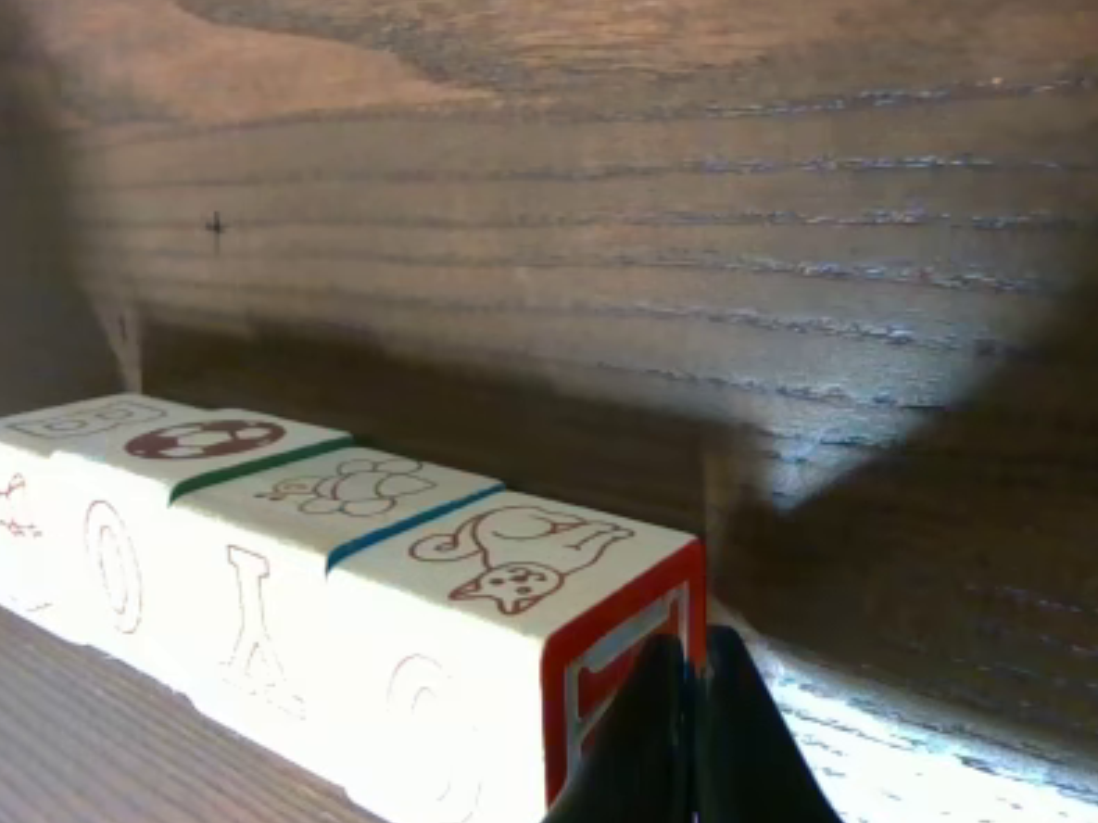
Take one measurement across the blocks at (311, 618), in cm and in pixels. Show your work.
True size ≈ 4.0 cm
Edges: (273, 752), (361, 447)
Size in the image = √((361 - 273)² + (752 - 447)²) = 317 px
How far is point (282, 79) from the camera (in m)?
0.13
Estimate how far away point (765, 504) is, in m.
0.10
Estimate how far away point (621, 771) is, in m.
0.07
